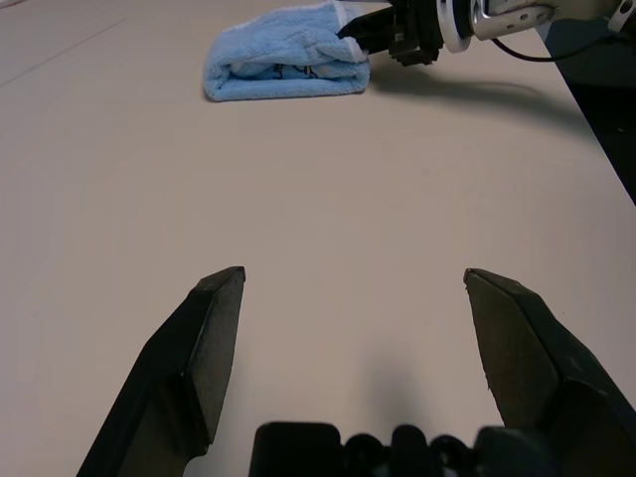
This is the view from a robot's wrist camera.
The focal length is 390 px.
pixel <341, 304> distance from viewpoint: 0.203m
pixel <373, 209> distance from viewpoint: 0.257m
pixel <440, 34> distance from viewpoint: 0.334m
